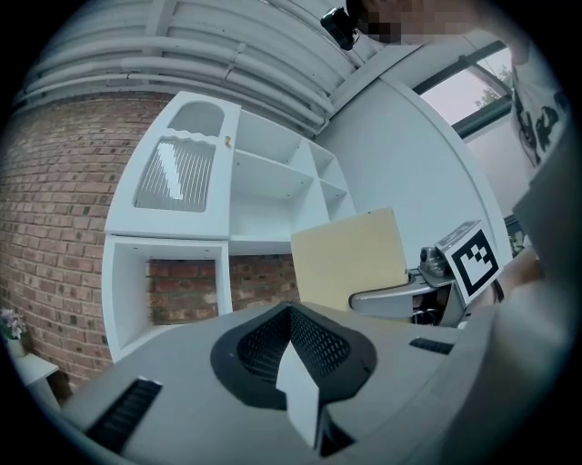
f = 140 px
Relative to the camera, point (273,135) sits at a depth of 67.7 centimetres.
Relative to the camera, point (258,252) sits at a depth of 54.4 centimetres.
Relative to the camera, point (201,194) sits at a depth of 30.9 centimetres.
